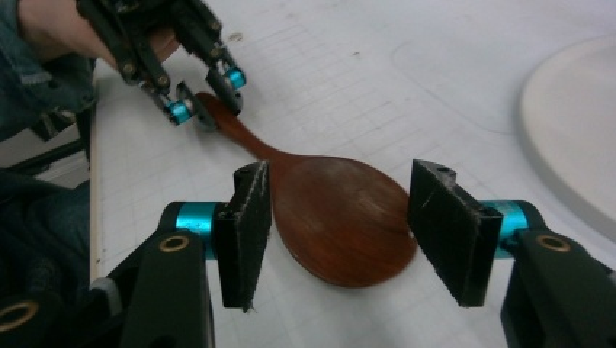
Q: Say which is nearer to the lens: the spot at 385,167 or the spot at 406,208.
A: The spot at 406,208.
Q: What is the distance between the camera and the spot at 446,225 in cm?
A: 8.6 cm.
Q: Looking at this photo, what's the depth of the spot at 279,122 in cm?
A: 26.5 cm.
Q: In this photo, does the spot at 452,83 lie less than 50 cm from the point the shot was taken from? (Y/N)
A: Y.
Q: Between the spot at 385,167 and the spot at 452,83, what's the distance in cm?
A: 10.4 cm.
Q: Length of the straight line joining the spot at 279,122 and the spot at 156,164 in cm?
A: 10.8 cm.
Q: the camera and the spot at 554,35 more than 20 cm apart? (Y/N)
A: Y.
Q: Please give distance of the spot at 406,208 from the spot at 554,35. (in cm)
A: 23.1 cm.
